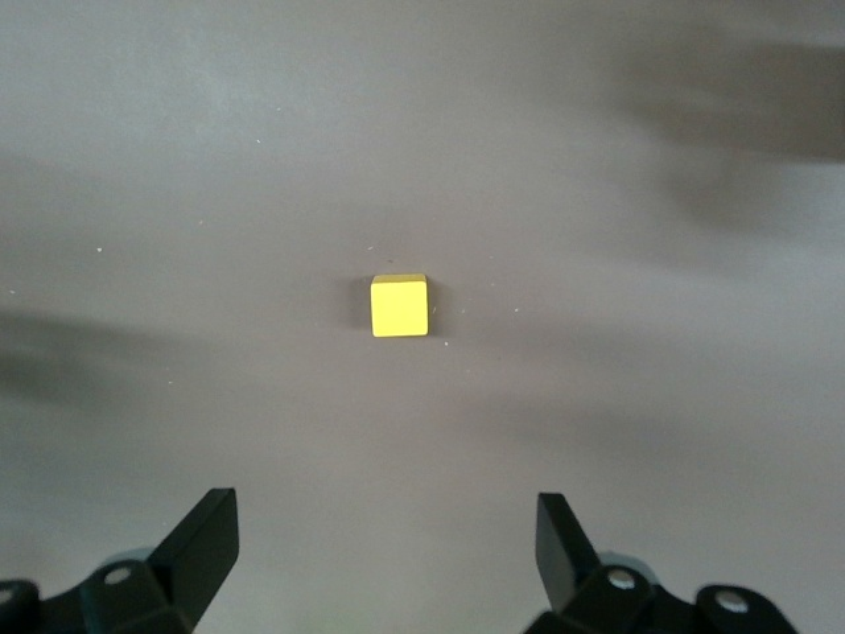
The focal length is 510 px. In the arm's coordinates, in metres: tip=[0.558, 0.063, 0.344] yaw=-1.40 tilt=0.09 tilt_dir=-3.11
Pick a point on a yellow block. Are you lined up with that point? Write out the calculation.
Yellow block: pixel (399, 305)
Where the gripper would land: (414, 316)
Gap right in the image ≈ -0.014 m
Gap up in the image ≈ 0.009 m
Image right, in the arm's axes = (cos(yaw), sin(yaw)) = (cos(-1.40), sin(-1.40)) = (0.170, -0.985)
Image up, in the arm's axes = (-sin(yaw), cos(yaw)) = (0.985, 0.170)
Move = gap right × image right + gap up × image up = -0.014 × (0.170, -0.985) + 0.009 × (0.985, 0.170) = (0.006, 0.015) m
Target = tip + move = (0.558, 0.063) + (0.006, 0.015) = (0.564, 0.078) m
Length of the move = √(0.006² + 0.015²) = 0.016 m
Lined up (within 0.02 m)? 0.016 < 0.02, so yes
